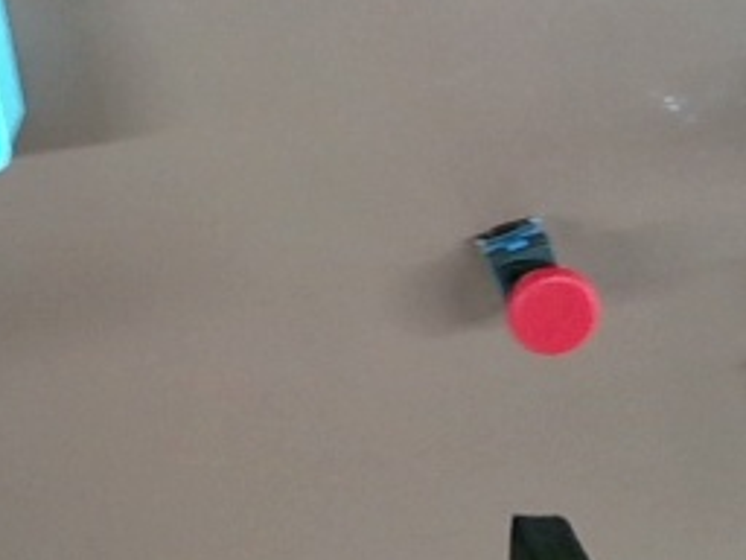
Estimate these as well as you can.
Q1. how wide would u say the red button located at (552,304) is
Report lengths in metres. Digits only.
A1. 0.038

